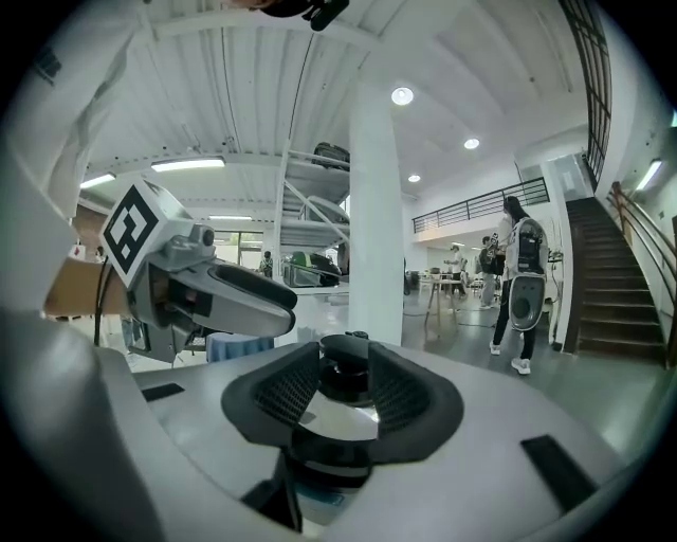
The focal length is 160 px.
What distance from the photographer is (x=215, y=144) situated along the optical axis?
64.09 inches

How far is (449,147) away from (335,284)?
6582 mm

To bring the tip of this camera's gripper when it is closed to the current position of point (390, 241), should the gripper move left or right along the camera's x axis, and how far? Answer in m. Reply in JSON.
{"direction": "right", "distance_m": 0.287}

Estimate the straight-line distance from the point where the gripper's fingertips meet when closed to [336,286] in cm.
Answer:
108.6

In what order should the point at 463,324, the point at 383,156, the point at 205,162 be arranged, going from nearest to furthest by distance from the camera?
1. the point at 383,156
2. the point at 205,162
3. the point at 463,324

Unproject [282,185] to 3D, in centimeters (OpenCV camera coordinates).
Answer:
(-35.4, -48.1, 89.1)

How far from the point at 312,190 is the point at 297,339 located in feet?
4.065

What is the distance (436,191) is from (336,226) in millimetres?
7299

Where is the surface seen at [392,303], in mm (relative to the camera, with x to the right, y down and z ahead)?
(292, 218, 859)

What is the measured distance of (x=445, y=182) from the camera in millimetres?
5676

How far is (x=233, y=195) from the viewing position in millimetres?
3329

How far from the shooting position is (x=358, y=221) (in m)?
0.907

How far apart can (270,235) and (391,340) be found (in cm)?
474.3

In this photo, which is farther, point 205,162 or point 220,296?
point 205,162

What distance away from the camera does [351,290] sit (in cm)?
94.9

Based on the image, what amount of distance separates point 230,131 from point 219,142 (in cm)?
30.0

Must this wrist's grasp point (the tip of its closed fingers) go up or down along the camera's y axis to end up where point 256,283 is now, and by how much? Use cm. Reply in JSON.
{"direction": "up", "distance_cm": 3.1}

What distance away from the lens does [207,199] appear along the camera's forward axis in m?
3.341

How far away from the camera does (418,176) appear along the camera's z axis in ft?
19.824

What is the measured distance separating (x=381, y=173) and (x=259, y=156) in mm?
2187

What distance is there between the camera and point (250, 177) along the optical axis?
272.3 centimetres

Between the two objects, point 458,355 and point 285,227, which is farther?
point 458,355

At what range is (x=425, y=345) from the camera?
1.653 meters

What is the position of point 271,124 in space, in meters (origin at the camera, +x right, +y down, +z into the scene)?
(-0.861, -1.736, 1.513)

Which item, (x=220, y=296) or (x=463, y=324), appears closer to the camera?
(x=220, y=296)

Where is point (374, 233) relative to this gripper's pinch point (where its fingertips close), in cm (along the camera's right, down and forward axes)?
(19.2, -22.1, 74.0)

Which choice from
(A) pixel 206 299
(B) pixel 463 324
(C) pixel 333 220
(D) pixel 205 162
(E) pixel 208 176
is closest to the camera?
(A) pixel 206 299
